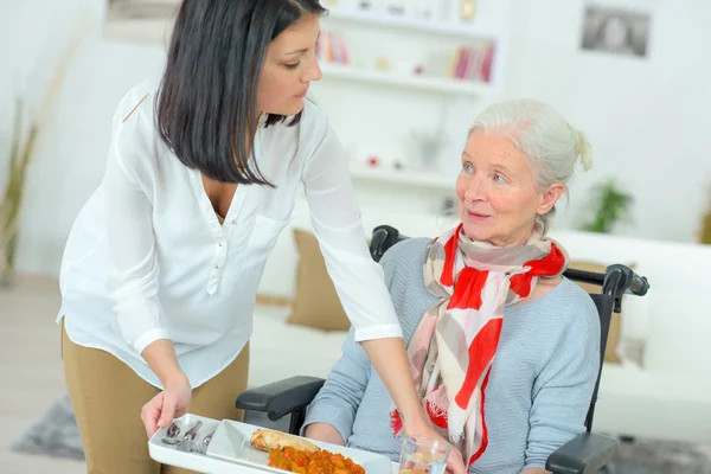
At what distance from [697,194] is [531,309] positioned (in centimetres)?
420

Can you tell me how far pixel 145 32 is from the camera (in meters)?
5.86

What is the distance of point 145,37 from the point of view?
19.2 feet

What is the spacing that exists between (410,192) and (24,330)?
236 cm

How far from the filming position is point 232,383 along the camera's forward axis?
1766mm

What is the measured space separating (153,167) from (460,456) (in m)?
0.70

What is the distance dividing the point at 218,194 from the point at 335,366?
52 centimetres

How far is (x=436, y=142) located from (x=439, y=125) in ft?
0.91

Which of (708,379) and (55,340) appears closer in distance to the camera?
(708,379)

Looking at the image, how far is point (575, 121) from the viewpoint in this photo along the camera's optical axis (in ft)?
18.6

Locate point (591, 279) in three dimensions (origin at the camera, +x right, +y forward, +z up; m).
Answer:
(0.49, 1.93, -0.09)

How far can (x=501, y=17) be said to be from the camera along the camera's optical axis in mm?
5602

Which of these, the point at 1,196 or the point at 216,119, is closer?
the point at 216,119

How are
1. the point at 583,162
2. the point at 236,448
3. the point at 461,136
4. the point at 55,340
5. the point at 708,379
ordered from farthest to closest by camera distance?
the point at 461,136 → the point at 55,340 → the point at 708,379 → the point at 583,162 → the point at 236,448

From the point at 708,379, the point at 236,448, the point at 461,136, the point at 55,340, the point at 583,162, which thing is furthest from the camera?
the point at 461,136

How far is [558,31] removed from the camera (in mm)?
5625

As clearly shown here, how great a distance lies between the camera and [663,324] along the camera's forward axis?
3.55 meters

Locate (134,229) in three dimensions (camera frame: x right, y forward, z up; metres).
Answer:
(-0.35, 1.48, 0.01)

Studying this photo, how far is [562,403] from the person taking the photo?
1.72 m

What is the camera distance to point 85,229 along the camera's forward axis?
5.43 feet

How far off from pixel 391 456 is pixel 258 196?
1.95 ft

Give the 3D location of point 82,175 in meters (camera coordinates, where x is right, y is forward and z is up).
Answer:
(-1.73, 5.93, 0.39)

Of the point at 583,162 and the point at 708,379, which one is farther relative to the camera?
the point at 708,379
